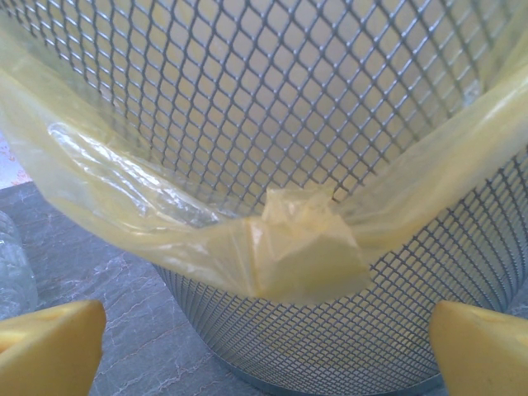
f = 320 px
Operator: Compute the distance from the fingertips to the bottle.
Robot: 21.3cm.
